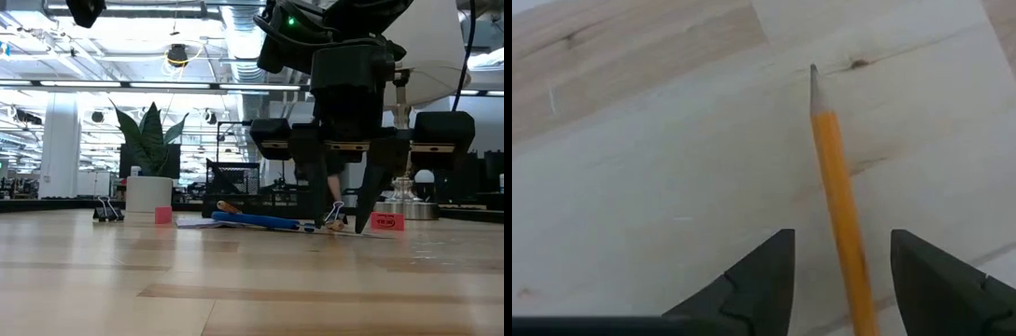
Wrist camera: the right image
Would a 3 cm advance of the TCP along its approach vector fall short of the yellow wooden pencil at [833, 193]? Nope
